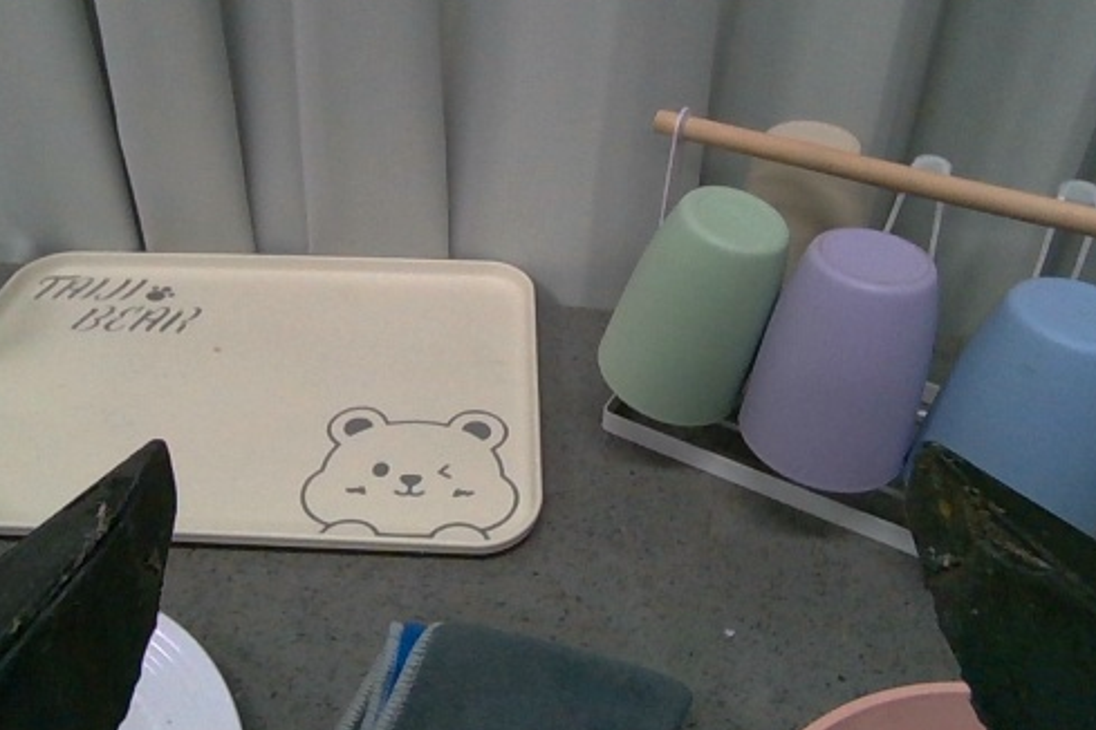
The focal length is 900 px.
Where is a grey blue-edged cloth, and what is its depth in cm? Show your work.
Location: (460, 706)
Edges: (350, 706), (689, 706)
Apparent size = 689 - 350 = 339 px
Physical size ~ 13.7 cm
Distance = focal length * physical size / apparent size = 900 * 13.7 / 339 = 36.4 cm
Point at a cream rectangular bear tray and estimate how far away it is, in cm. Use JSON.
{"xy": [337, 399], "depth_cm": 54.3}
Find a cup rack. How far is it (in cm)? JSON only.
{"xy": [713, 448], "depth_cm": 48.7}
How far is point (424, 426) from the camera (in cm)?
52.3
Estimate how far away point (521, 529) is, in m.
0.45
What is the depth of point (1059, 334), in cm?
33.8
